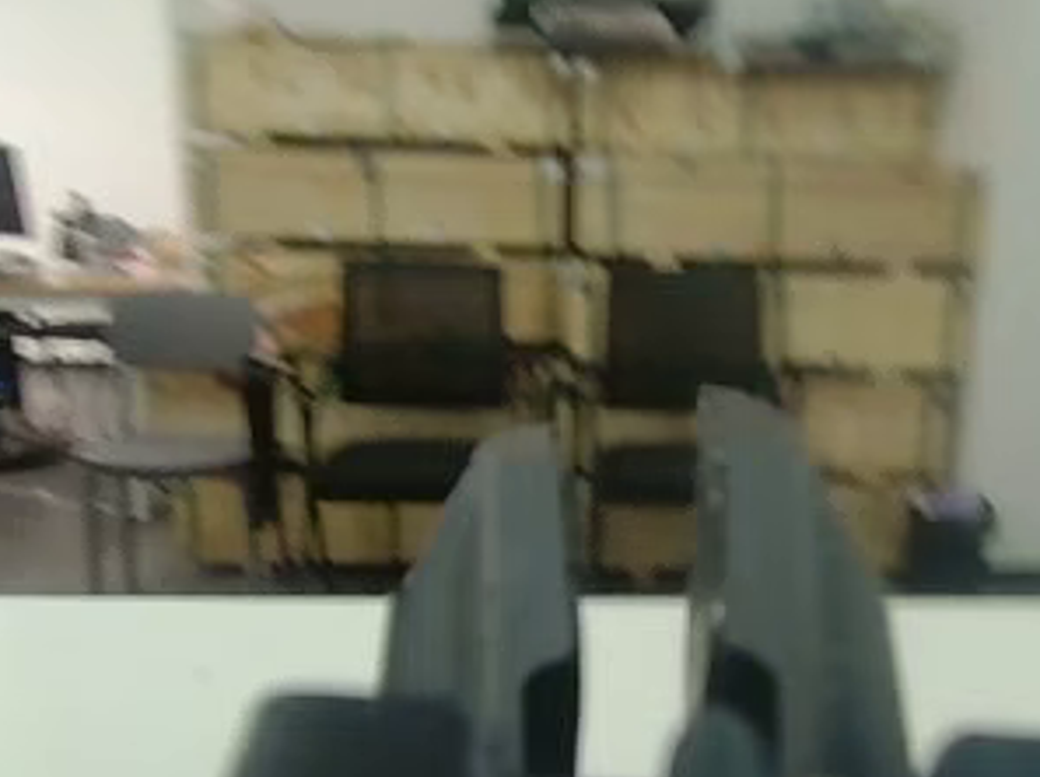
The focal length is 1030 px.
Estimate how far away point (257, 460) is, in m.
2.318
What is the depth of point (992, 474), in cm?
277.2
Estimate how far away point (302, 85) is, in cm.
262.6
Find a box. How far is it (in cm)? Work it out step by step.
Location: (646, 208)
Edges: (579, 210), (772, 210)
Size in the image = 772 - 579 = 193 px
Actual size ≈ 50.7 cm
Depth = focal length × actual size / size in the image = 1030 × 50.7 / 193 = 270.6 cm
